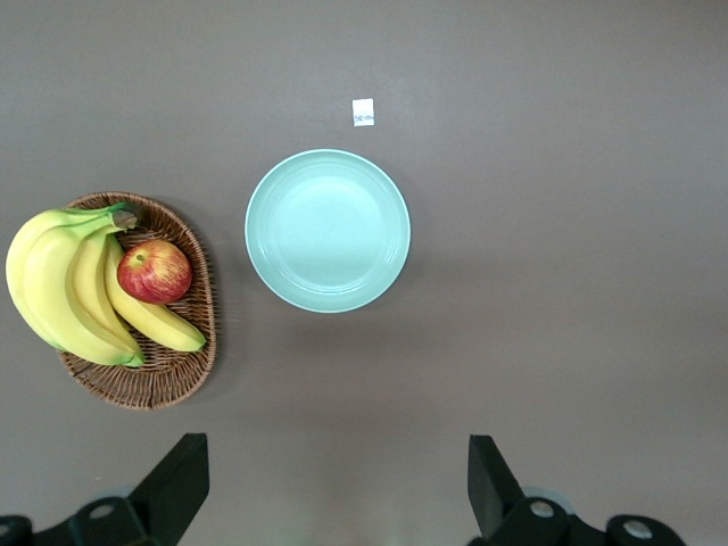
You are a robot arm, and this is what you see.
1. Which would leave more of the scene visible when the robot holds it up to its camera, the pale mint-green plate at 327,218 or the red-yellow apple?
The red-yellow apple
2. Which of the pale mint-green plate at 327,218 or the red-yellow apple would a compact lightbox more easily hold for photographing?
The red-yellow apple
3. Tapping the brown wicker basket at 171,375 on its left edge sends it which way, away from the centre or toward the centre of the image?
Toward the centre
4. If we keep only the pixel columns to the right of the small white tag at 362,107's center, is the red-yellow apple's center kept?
No
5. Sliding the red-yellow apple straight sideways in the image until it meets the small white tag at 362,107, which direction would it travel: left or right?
Right
